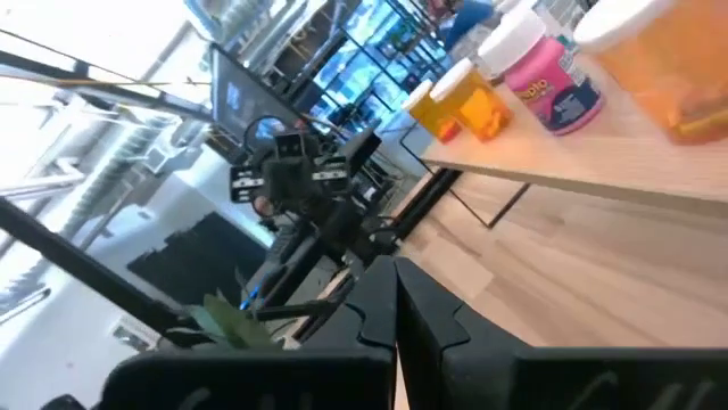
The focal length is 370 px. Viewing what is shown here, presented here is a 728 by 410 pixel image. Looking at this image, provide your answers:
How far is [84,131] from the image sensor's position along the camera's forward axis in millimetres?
3714

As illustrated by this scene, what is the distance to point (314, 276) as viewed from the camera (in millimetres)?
1193

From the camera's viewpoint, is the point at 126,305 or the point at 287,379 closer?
the point at 287,379

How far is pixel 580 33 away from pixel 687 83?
0.045 m

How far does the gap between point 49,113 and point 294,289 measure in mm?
3533

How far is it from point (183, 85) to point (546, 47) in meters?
4.383

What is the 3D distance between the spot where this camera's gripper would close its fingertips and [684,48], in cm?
13.3

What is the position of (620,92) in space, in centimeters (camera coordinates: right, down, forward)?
(16.0, -7.0, 22.5)

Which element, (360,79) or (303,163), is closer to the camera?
(303,163)

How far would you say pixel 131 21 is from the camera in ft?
10.440

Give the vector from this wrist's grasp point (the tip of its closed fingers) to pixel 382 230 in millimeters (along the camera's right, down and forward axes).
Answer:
(37, 30, 665)

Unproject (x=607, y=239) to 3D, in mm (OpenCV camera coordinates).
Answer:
(237, 31, 350)

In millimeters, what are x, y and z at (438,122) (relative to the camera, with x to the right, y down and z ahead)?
(91, -99, 430)

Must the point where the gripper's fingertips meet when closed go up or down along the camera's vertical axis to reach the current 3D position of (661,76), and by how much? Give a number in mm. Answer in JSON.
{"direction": "up", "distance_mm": 68}

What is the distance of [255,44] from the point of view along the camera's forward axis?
13.100 ft

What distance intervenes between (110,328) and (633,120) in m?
4.467

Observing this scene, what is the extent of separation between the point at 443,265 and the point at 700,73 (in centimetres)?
44.0

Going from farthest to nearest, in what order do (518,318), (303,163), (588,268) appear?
(303,163), (518,318), (588,268)

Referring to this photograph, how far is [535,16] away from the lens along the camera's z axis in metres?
0.224

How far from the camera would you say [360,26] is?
387.9 centimetres

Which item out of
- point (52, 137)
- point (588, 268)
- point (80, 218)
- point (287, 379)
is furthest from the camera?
point (80, 218)

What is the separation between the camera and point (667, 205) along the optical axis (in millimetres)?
155

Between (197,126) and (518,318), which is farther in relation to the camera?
(197,126)

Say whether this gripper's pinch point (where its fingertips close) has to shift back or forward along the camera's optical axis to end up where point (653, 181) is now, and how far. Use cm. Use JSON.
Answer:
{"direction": "forward", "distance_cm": 5.2}

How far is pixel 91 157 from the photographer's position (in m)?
3.863

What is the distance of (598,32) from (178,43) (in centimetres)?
437.4

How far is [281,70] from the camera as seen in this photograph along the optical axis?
4020 millimetres
